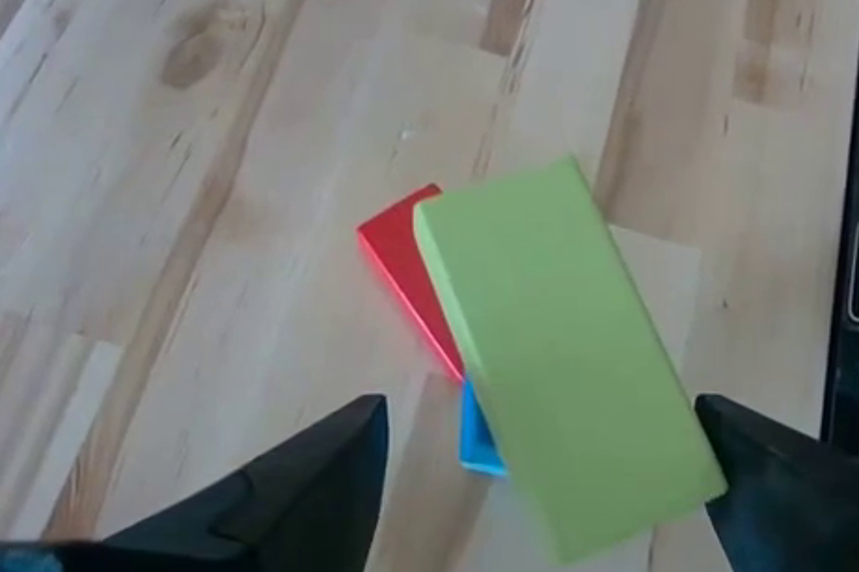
Looking at the picture, is the red bar @ x=405, y=271 to the right or to the left of the fingertips?
left
Relative to the camera, is the red bar @ x=405, y=271 closer or farther than the flat green bar @ x=567, y=353?
farther
What's the vertical direction in the image for the gripper to approach the flat green bar @ x=567, y=353?
up
Horizontally in the image, is the flat green bar @ x=567, y=353 on the left or the right of the red bar @ x=405, y=271?
right
